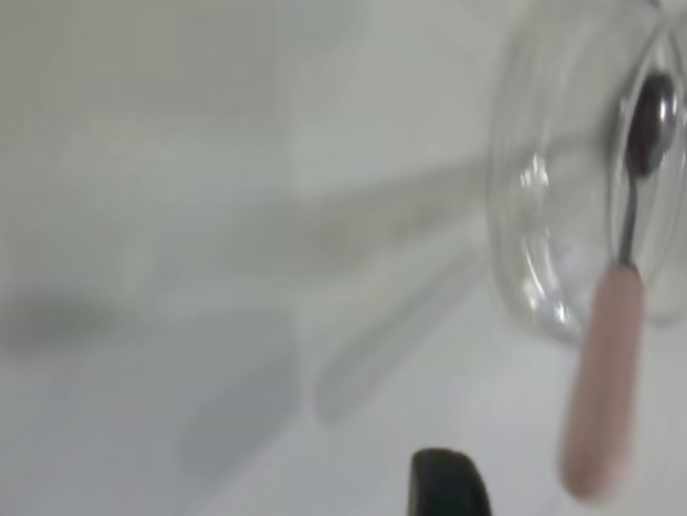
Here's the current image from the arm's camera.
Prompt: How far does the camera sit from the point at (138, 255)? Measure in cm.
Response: It's roughly 14.7cm from the lens.

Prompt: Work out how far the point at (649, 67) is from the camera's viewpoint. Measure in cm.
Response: It's 27.6cm away.

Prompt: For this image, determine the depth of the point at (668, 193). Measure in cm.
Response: About 29.9cm.

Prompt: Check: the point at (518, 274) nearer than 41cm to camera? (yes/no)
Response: Yes.

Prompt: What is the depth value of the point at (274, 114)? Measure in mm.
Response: That's 166mm.

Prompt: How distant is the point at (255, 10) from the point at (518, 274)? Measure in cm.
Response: Close to 10.6cm.

